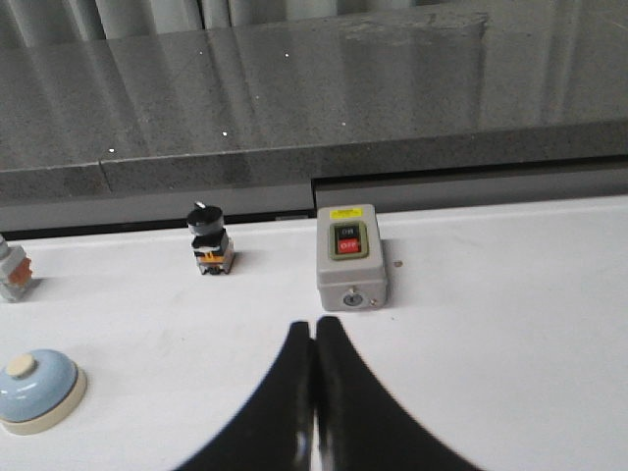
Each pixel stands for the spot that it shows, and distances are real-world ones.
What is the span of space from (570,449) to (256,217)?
37.9 centimetres

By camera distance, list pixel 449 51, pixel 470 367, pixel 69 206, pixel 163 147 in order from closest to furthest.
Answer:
pixel 470 367 < pixel 163 147 < pixel 69 206 < pixel 449 51

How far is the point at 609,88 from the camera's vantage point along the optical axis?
0.530 metres

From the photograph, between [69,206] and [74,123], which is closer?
[69,206]

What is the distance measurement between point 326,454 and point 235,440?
0.083 feet

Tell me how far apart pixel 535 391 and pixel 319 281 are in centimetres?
17.8

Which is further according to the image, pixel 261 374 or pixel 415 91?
pixel 415 91

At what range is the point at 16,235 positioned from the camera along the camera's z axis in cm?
59.0

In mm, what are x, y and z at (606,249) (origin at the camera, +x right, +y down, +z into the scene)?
(278, 24, 458)

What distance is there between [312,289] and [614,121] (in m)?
0.331

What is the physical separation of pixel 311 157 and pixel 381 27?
1.562 feet

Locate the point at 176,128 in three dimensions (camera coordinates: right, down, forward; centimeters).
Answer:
(-16.0, -11.4, 57.4)

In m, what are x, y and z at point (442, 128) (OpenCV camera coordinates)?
(0.134, -0.098, 0.496)

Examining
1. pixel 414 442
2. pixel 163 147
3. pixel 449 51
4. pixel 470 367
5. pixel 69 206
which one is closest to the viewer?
pixel 414 442

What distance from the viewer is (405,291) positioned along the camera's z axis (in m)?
0.440

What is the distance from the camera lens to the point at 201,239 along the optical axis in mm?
467

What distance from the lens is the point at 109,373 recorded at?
0.400 m

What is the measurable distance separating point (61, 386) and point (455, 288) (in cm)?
33.1

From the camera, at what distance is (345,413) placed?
74 millimetres

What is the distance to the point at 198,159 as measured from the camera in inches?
19.98

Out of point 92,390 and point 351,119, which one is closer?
point 92,390

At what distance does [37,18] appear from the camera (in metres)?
1.077

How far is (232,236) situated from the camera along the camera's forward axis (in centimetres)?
54.2
